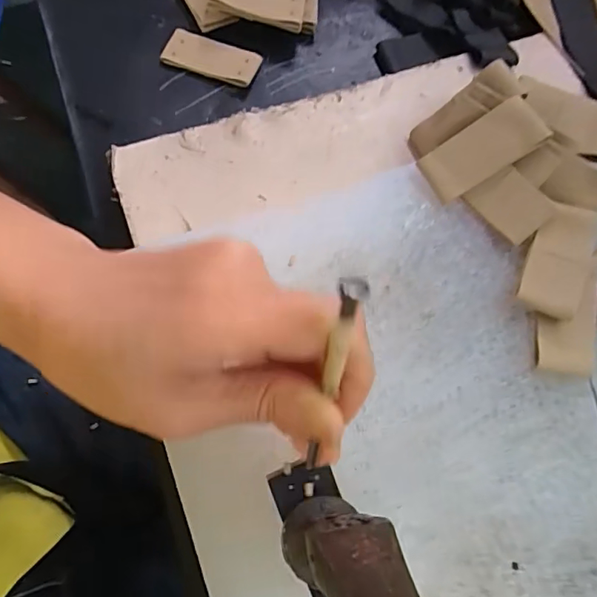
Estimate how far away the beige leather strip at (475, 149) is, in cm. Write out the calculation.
Edge pixels: (430, 185), (536, 114)
Physical span: about 6.6 cm
Apparent span = sqrt((536 - 430)^2 + (185 - 114)^2) = 128 px
Focal length: about 500 px
Distance from the camera = focal length * physical span / apparent span = 500 * 6.6 / 128 = 25.8 cm
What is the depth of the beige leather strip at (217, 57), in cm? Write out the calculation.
Edge pixels: (166, 42), (257, 72)
Physical span: about 6.4 cm
Apparent span = sqrt((257 - 166)^2 + (72 - 42)^2) = 96 px
Distance from the camera = focal length * physical span / apparent span = 500 * 6.4 / 96 = 33.3 cm
